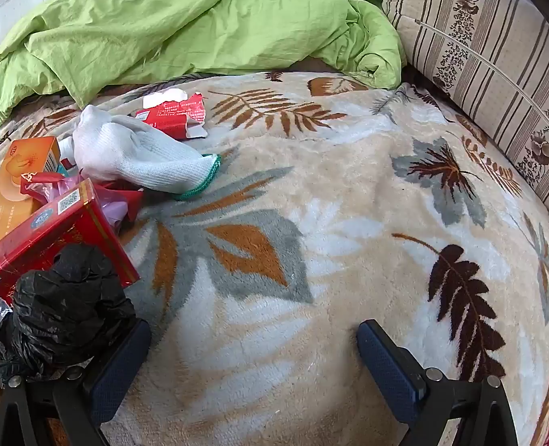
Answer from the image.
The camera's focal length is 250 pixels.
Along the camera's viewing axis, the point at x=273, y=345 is 9.6 cm out.
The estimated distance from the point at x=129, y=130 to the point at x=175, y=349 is 12.3 cm.
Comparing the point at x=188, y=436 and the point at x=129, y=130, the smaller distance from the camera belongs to the point at x=188, y=436.
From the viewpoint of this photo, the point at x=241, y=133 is 21.3 cm away.
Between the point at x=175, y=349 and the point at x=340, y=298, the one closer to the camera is the point at x=175, y=349.
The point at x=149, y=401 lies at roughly 7.2 cm from the camera.
